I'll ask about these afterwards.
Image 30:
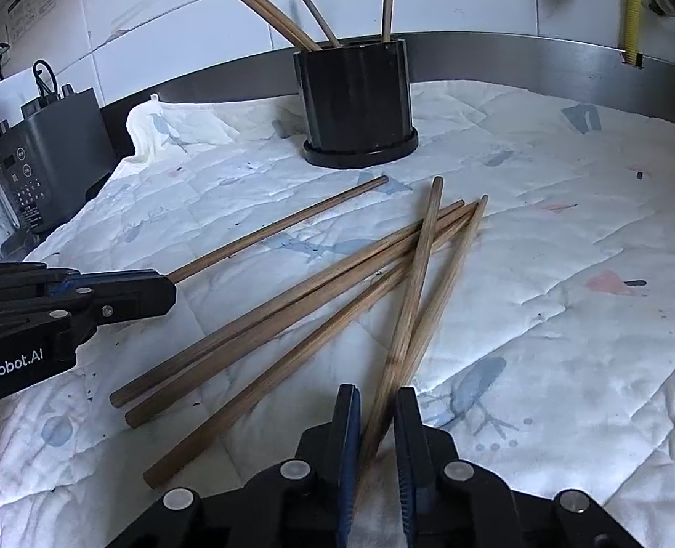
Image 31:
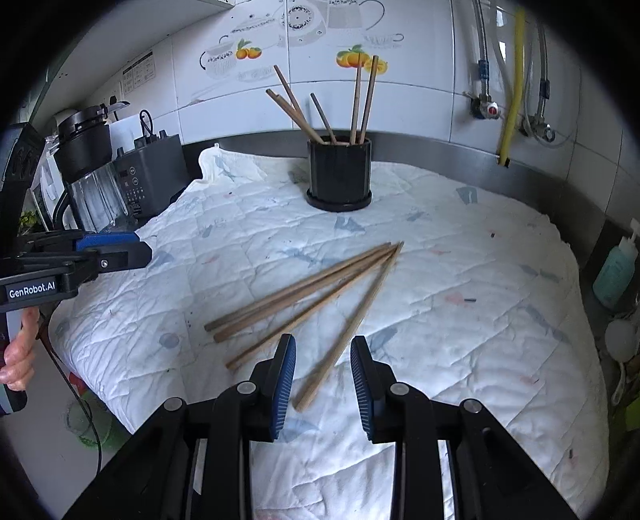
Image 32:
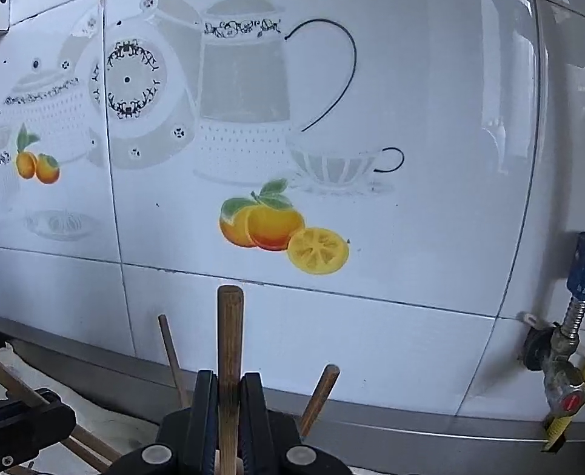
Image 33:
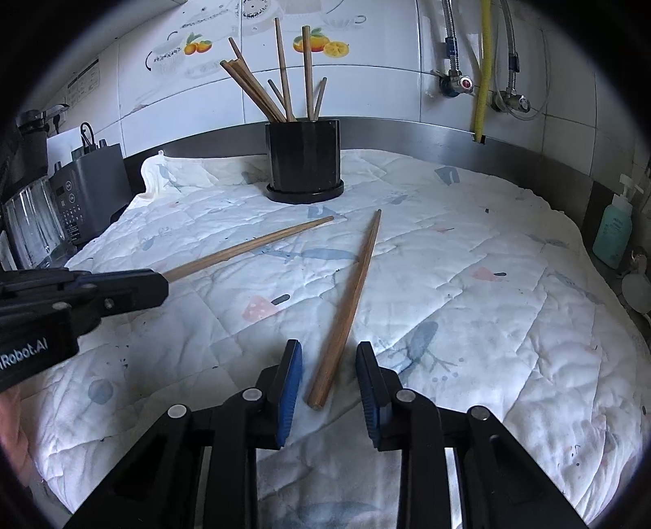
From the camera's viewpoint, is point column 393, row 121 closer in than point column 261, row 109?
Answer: No.
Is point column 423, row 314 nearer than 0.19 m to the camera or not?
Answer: Yes.
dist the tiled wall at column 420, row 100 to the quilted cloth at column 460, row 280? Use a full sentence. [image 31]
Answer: Measured point to point, the tiled wall at column 420, row 100 and the quilted cloth at column 460, row 280 are 0.365 m apart.
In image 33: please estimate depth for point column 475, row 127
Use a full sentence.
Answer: Judging by eye, point column 475, row 127 is 0.360 m from the camera.
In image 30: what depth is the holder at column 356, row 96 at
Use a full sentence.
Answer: Seen from the camera, the holder at column 356, row 96 lies at a depth of 0.298 m.
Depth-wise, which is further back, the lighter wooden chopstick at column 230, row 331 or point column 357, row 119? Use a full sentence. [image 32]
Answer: Depth comparison of the lighter wooden chopstick at column 230, row 331 and point column 357, row 119: the farther is point column 357, row 119.
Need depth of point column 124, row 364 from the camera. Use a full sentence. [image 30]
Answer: The camera depth at point column 124, row 364 is 0.174 m.
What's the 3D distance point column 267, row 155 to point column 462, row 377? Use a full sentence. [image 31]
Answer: Between point column 267, row 155 and point column 462, row 377, the distance is 0.535 m.
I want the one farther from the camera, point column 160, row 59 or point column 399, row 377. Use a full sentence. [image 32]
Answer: In terms of distance to the camera, between point column 160, row 59 and point column 399, row 377 the larger belongs to point column 399, row 377.
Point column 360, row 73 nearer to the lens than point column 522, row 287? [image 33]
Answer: No.
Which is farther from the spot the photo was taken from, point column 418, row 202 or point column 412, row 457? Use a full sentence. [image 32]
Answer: When point column 418, row 202 and point column 412, row 457 are compared by camera distance, the farther is point column 412, row 457.
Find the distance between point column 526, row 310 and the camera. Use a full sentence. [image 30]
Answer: The estimated depth of point column 526, row 310 from the camera is 0.158 m.
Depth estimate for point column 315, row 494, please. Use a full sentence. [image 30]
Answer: The distance from the camera to point column 315, row 494 is 0.071 m.
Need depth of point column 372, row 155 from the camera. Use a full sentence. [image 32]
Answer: Judging by eye, point column 372, row 155 is 0.251 m from the camera.
